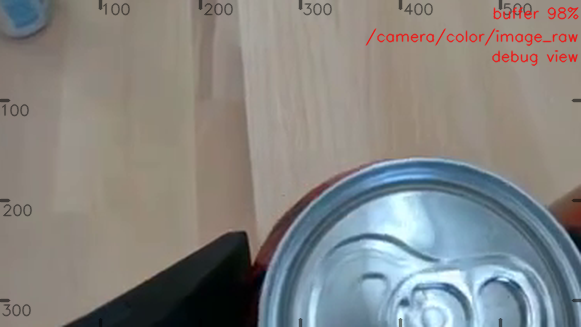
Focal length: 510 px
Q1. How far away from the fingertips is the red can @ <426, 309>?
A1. roughly 31 mm

